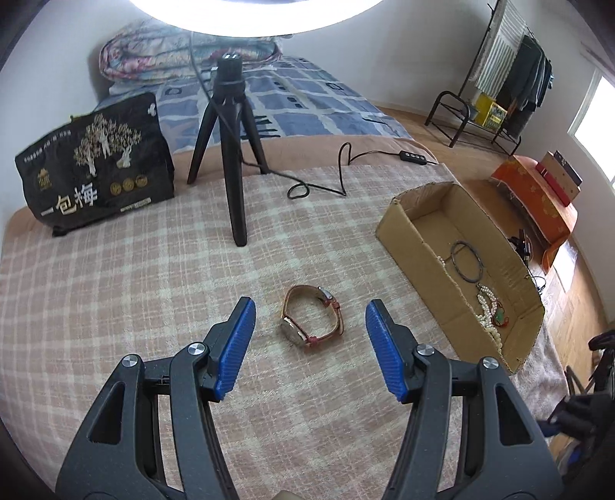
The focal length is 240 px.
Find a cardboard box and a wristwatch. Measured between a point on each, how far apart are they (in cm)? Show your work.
Cardboard box: at (426, 219), depth ≈ 33.7 cm
Wristwatch: at (298, 335), depth ≈ 19.5 cm
Offset in the image plane ≈ 22.5 cm
Depth offset = 33.7 - 19.5 = 14.2 cm
Distance = sqrt(offset in the image plane^2 + depth offset^2) = sqrt(22.5^2 + 14.2^2) = 26.6 cm
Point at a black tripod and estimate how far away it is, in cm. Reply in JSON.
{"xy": [229, 101], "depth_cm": 18.9}
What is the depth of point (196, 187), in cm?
29.8
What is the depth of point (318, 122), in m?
0.51
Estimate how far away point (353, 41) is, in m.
1.09
